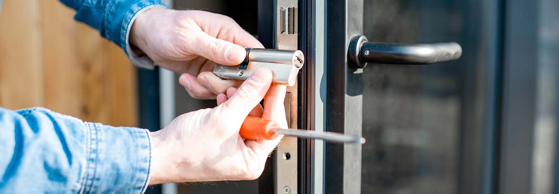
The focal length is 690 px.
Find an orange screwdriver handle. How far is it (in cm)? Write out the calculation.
Pixel: (258, 129)
Endpoints: (241, 128), (279, 127)
Span in pixels = sqrt((279 - 241)**2 + (128 - 127)**2) = 38 px
True span ~ 3.8 cm
Distance = focal length * true span / span in pixels = 690 * 3.8 / 38 = 69.0 cm
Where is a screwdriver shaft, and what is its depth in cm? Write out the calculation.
Pixel: (321, 135)
Endpoints: (274, 130), (364, 141)
Span in pixels = sqrt((364 - 274)**2 + (141 - 130)**2) = 91 px
True span ~ 8.0 cm
Distance = focal length * true span / span in pixels = 690 * 8.0 / 91 = 60.7 cm
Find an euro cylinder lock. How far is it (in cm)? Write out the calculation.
Pixel: (265, 59)
Endpoints: (213, 69), (304, 61)
Span in pixels = sqrt((304 - 213)**2 + (69 - 61)**2) = 91 px
True span ~ 9.3 cm
Distance = focal length * true span / span in pixels = 690 * 9.3 / 91 = 70.5 cm
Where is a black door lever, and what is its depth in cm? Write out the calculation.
Pixel: (400, 53)
Endpoints: (348, 52), (460, 53)
Span in pixels = sqrt((460 - 348)**2 + (53 - 52)**2) = 112 px
True span ~ 11.6 cm
Distance = focal length * true span / span in pixels = 690 * 11.6 / 112 = 71.5 cm
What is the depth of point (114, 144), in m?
0.650
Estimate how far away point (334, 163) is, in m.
0.725
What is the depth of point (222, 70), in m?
0.774
